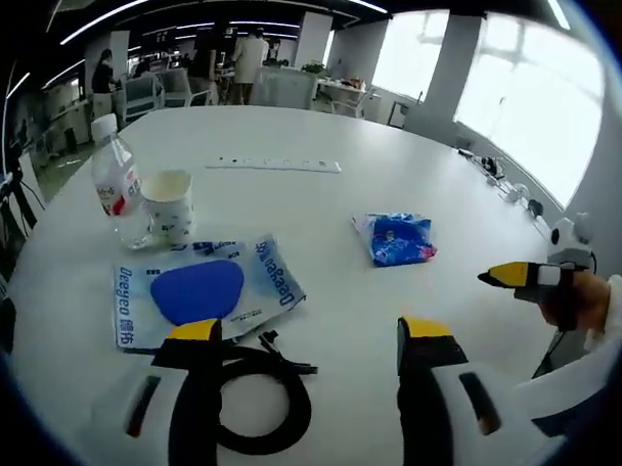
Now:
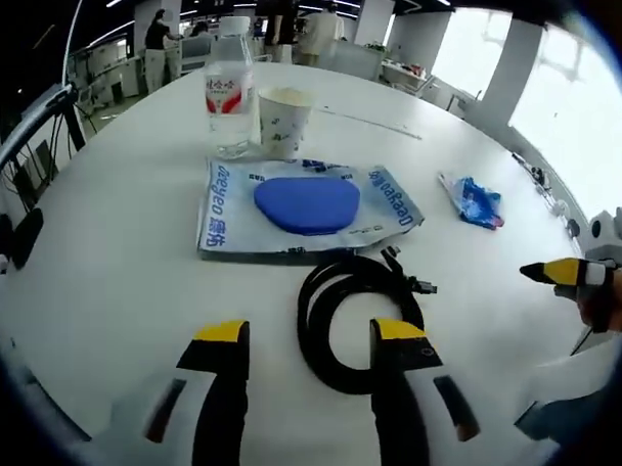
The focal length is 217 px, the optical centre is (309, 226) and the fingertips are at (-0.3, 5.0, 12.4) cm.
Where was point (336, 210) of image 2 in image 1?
[217, 298]
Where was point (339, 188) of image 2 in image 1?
[222, 272]
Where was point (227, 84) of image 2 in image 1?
[109, 190]
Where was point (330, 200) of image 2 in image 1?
[213, 288]
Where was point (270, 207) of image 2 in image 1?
[163, 305]
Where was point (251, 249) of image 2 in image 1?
[152, 345]
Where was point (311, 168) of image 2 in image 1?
[201, 251]
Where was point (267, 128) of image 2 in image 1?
[155, 219]
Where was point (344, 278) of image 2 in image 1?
[233, 362]
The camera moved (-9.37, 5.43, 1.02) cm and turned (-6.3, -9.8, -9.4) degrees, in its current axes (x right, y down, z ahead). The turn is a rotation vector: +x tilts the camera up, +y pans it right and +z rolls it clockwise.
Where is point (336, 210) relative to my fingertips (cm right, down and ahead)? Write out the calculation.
In image 1: (217, 298)
Lens distortion: too large to triangulate
Depth ≈ 21.0 cm
Right of the camera = (x − centre x) × depth ÷ focal length = (336 − 309) × 21.0 ÷ 217 = 2.6 cm
Down from the camera = (y − centre y) × depth ÷ focal length = (210 − 226) × 21.0 ÷ 217 = -1.5 cm
From the fingertips = (right, down, depth) − fingertips = (2.6, -1.5, 21.0) − (-0.3, 5.0, 12.4) = (2.9, -6.5, 8.6) cm
Is that point where the fingertips would close? no
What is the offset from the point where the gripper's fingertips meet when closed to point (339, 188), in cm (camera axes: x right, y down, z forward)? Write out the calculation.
In image 1: (222, 272)
Lens distortion: too large to triangulate
Depth ≈ 23.1 cm
Right of the camera = (x − centre x) × depth ÷ focal length = (339 − 309) × 23.1 ÷ 217 = 3.2 cm
Down from the camera = (y − centre y) × depth ÷ focal length = (188 − 226) × 23.1 ÷ 217 = -4.0 cm
From the fingertips = (right, down, depth) − fingertips = (3.2, -4.0, 23.1) − (-0.3, 5.0, 12.4) = (3.5, -9.0, 10.7) cm
Is that point where the fingertips would close? no
